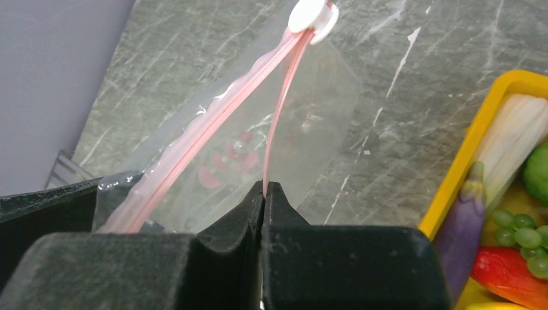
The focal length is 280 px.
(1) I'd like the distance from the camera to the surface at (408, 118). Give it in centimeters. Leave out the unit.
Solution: 35.9
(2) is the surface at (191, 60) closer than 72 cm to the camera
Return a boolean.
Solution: true
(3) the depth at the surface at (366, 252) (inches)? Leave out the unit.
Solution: 1.3
